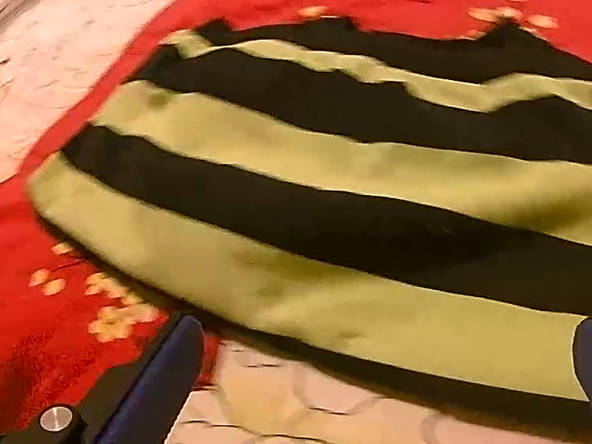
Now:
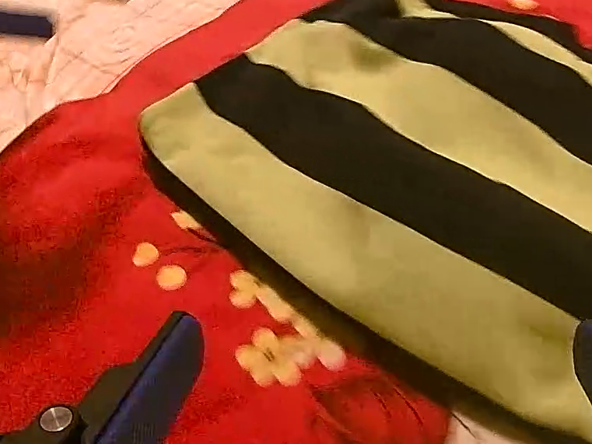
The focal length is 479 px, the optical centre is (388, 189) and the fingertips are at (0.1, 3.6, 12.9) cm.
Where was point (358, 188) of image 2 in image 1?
[162, 199]
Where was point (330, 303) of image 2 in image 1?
[159, 289]
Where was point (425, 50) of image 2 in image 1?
[191, 82]
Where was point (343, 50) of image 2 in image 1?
[141, 100]
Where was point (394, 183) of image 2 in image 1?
[182, 191]
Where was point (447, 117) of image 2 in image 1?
[206, 129]
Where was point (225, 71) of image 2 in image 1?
[78, 137]
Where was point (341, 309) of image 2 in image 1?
[169, 292]
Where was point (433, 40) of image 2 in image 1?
[196, 73]
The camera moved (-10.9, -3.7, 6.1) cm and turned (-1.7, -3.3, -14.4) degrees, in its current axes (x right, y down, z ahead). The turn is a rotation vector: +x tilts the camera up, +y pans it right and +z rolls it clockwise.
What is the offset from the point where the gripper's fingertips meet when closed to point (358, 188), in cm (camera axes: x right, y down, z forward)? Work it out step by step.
Same point in image 1: (162, 199)
Lens distortion: too large to triangulate
Depth by eye ≈ 19.8 cm
Right of the camera = (x − centre x) × depth ÷ focal length = (358 − 388) × 19.8 ÷ 479 = -1.2 cm
Down from the camera = (y − centre y) × depth ÷ focal length = (188 − 189) × 19.8 ÷ 479 = 0.0 cm
From the fingertips = (right, down, depth) − fingertips = (-1.2, 0.0, 19.8) − (0.1, 3.6, 12.9) = (-1.3, -3.6, 6.9) cm
Between the fingers? no
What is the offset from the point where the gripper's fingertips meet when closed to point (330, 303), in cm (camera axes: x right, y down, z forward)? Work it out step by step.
Same point in image 1: (159, 289)
Lens distortion: too large to triangulate
Depth by eye ≈ 18.1 cm
Right of the camera = (x − centre x) × depth ÷ focal length = (330 − 388) × 18.1 ÷ 479 = -2.2 cm
Down from the camera = (y − centre y) × depth ÷ focal length = (303 − 189) × 18.1 ÷ 479 = 4.3 cm
From the fingertips = (right, down, depth) − fingertips = (-2.2, 4.3, 18.1) − (0.1, 3.6, 12.9) = (-2.3, 0.7, 5.2) cm
Between the fingers? no
